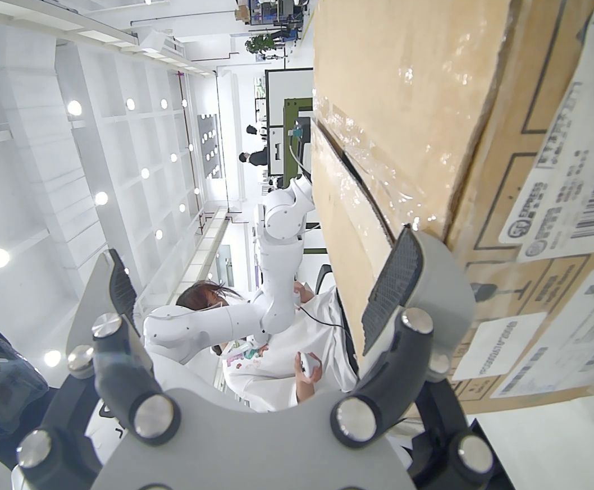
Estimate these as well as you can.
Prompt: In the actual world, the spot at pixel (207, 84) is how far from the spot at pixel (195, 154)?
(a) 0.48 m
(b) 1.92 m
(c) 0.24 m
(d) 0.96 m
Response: (b)

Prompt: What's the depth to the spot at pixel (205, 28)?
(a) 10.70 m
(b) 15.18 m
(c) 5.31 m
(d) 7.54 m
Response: (c)

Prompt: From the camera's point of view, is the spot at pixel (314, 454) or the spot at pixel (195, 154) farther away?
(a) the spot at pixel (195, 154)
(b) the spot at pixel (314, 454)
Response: (a)

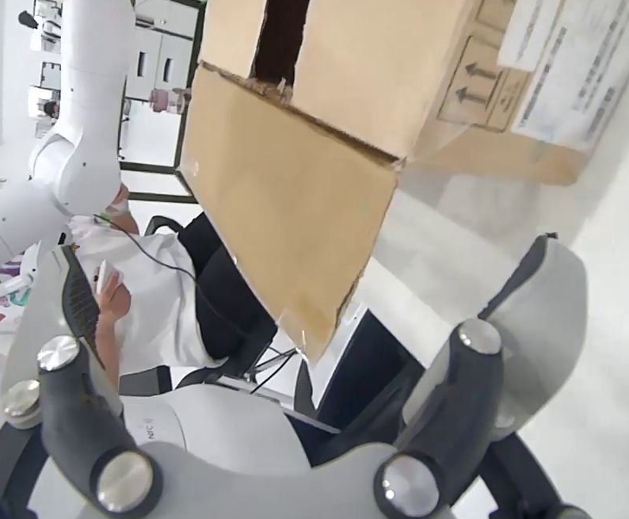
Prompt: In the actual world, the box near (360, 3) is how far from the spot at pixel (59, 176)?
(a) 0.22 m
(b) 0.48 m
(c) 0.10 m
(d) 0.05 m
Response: (b)

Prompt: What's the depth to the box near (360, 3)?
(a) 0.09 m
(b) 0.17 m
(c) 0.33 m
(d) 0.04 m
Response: (b)

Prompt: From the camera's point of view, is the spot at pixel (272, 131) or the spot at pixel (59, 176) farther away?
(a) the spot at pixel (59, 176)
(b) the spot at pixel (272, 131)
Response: (a)

